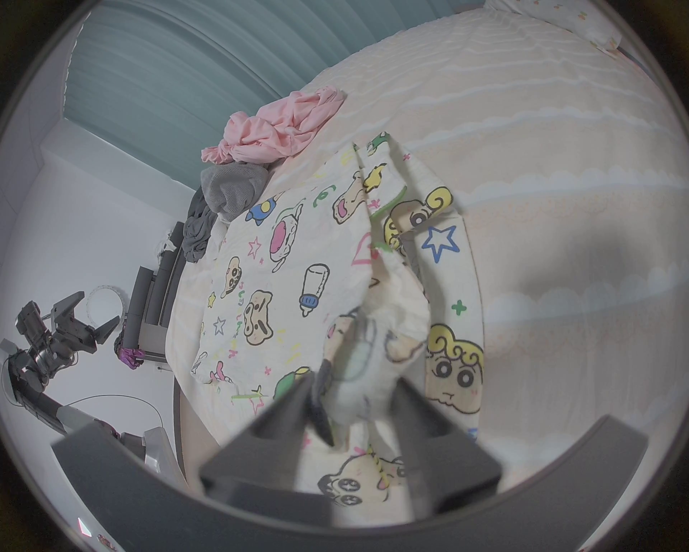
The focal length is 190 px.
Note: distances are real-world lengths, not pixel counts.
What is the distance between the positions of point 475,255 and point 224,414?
0.331m

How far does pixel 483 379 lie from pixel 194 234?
2.345ft

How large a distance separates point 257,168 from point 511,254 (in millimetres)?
417

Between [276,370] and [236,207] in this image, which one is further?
[236,207]

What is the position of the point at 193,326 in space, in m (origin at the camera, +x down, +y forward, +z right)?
(0.122, 0.364, -0.365)

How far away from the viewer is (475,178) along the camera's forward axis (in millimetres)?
106

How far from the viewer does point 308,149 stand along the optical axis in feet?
0.928

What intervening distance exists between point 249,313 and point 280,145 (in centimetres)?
30.3

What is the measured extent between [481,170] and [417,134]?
0.266ft

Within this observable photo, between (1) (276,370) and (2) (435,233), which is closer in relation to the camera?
(2) (435,233)

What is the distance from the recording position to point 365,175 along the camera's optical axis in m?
0.118

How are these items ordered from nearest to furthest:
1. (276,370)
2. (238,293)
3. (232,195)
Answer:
(276,370) < (238,293) < (232,195)

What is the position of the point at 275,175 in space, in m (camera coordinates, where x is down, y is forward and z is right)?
(-0.201, 0.330, -0.137)

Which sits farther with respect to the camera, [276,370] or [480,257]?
[276,370]

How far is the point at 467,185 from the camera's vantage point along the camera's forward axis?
4.27 inches

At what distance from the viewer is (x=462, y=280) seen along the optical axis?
0.093 m

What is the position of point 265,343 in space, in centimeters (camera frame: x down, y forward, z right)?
(5.5, 14.2, -6.6)

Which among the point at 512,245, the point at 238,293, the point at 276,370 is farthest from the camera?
the point at 238,293

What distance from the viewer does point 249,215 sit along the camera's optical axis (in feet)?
0.624

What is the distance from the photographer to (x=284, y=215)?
0.532ft

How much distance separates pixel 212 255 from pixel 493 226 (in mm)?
480

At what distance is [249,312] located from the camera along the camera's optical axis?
16.2 centimetres

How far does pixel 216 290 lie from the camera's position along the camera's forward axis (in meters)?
0.218
